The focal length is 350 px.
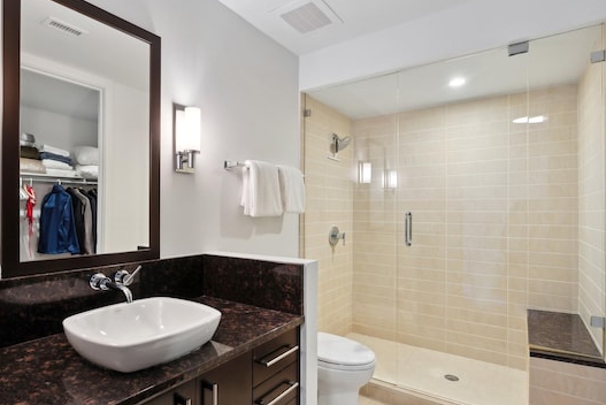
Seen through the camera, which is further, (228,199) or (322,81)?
(322,81)

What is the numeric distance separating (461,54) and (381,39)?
550 mm

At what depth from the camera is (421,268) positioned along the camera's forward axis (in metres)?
2.88

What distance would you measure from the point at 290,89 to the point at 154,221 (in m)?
1.57

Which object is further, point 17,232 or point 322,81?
point 322,81

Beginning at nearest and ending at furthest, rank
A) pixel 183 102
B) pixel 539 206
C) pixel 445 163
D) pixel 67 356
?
pixel 67 356, pixel 183 102, pixel 539 206, pixel 445 163

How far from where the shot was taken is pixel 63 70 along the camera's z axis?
1.32 meters

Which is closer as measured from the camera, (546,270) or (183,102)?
(183,102)

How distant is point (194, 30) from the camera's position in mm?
1887

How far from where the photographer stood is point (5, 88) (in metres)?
1.14

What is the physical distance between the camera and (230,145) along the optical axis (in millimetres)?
2098

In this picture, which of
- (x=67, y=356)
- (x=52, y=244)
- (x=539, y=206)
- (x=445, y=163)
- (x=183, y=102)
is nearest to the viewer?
(x=67, y=356)

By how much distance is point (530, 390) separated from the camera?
1911mm

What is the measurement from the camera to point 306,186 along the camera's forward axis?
2.80m

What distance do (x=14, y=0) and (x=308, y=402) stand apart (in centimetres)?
193

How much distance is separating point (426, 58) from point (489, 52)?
14.1 inches

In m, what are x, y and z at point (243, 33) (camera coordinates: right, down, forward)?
(-0.39, -1.08, 2.23)

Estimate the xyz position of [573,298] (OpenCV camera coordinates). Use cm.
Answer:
(166, 59, 226)

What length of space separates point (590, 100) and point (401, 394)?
2.07 metres

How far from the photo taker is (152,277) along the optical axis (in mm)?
1589

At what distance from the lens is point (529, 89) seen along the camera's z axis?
7.58ft

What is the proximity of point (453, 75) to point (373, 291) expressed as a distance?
179 cm

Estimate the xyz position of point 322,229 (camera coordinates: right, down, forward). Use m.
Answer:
(0.16, 0.23, 2.95)
